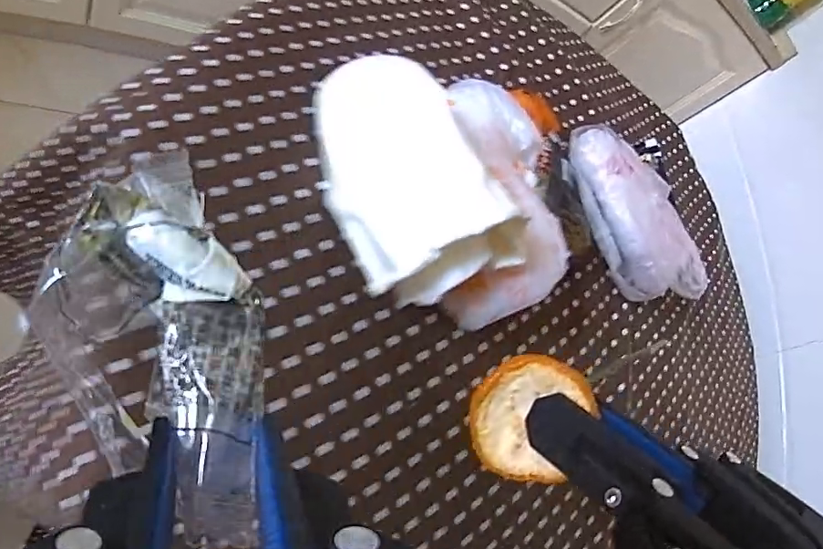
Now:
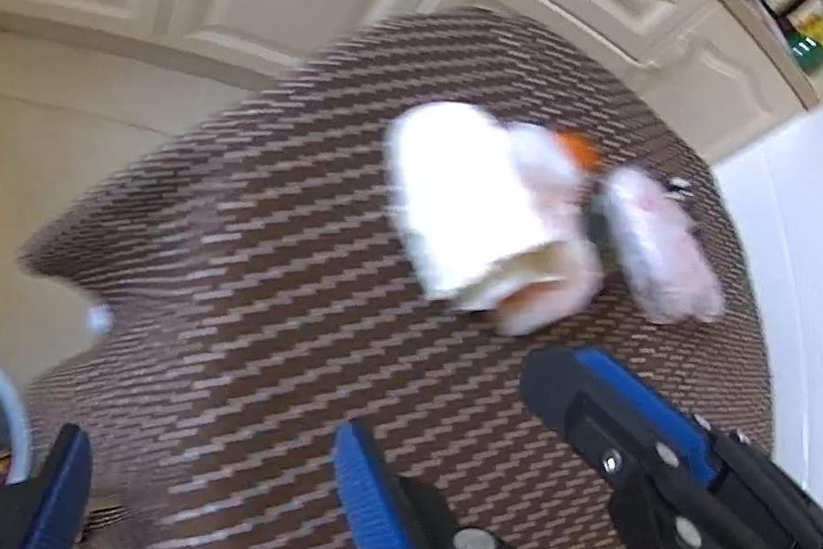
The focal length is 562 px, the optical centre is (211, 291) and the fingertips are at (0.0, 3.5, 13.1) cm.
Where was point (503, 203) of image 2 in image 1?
[451, 176]
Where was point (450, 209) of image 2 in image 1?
[388, 185]
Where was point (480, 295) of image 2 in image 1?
[430, 286]
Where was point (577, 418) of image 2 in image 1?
[577, 458]
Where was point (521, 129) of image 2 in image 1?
[470, 87]
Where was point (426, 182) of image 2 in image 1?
[355, 154]
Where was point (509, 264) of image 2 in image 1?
[461, 247]
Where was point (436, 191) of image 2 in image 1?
[369, 163]
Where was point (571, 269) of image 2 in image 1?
[533, 250]
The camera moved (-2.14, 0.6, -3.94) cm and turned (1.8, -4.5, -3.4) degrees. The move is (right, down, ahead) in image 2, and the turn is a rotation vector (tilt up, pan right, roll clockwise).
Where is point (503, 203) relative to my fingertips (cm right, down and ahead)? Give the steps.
Match in image 1: (451, 176)
Lens distortion: too large to triangulate
Depth by eye ≈ 21.0 cm
Right of the camera ≈ 12.2 cm
Down from the camera ≈ -3.7 cm
From the fingertips = (right, down, depth) - fingertips = (12.2, -3.7, 21.0) - (0.0, 3.5, 13.1) = (12.2, -7.2, 7.9) cm
Between the fingers? no
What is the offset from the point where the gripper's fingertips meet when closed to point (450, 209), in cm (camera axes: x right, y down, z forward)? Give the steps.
Match in image 1: (388, 185)
Lens distortion: too large to triangulate
Depth by eye ≈ 22.7 cm
Right of the camera ≈ 10.4 cm
Down from the camera ≈ -3.6 cm
From the fingertips = (right, down, depth) - fingertips = (10.4, -3.6, 22.7) - (0.0, 3.5, 13.1) = (10.4, -7.1, 9.6) cm
Between the fingers? no
